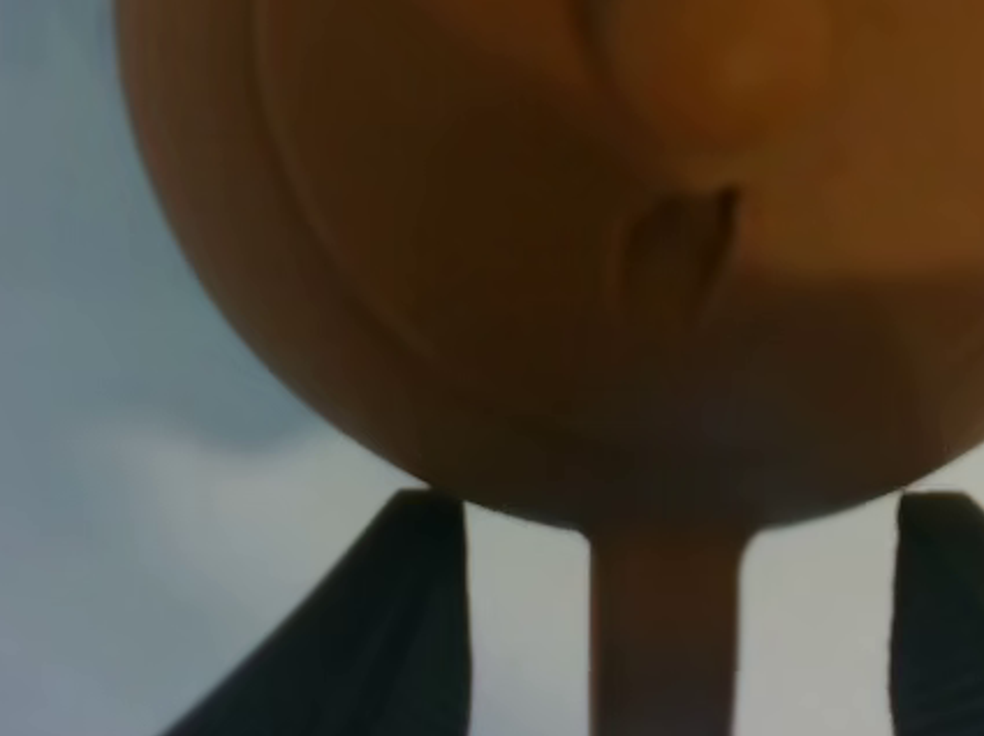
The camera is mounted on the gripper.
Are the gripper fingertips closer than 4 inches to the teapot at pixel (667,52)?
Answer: Yes
